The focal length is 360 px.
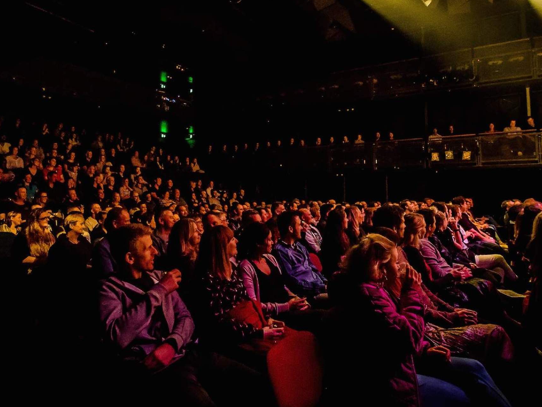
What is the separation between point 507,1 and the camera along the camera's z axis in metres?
13.2

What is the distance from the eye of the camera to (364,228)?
235 inches

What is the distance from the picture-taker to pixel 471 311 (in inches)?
112

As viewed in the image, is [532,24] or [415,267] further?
[532,24]

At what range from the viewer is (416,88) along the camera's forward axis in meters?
13.4

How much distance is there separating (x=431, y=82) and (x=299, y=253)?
1192cm

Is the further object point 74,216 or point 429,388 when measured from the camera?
point 74,216

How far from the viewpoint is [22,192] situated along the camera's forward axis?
273 inches

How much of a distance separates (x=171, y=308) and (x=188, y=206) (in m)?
10.6

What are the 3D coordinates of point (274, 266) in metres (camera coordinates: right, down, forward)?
(0.03, 0.57, 3.18)

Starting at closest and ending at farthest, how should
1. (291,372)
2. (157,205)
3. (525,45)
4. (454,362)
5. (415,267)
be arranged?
(291,372) < (454,362) < (415,267) < (157,205) < (525,45)

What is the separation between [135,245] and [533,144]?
12.3 m

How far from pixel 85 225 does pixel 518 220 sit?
7008mm

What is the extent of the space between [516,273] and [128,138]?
42.6ft

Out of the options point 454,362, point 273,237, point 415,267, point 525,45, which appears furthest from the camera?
point 525,45

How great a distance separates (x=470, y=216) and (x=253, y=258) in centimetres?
762

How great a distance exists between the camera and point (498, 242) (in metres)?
7.97

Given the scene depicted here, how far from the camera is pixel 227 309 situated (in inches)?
87.4

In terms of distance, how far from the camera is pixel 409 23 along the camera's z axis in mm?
14277

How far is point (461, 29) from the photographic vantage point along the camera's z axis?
13949 millimetres

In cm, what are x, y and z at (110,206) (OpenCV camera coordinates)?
(-351, 8, 773)

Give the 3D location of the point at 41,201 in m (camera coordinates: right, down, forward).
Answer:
(-4.81, -0.04, 7.36)

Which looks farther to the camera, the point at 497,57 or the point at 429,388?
the point at 497,57
